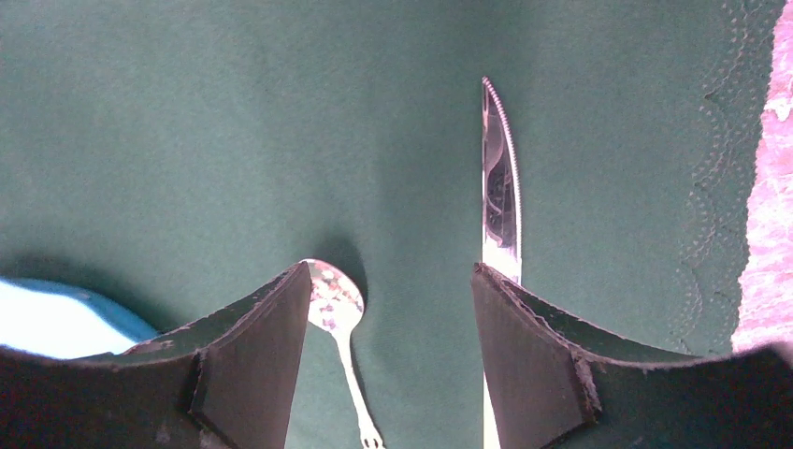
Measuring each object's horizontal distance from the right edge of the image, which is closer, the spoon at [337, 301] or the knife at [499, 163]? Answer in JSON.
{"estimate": "the knife"}
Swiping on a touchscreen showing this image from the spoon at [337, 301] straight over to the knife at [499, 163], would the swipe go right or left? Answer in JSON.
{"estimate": "right"}
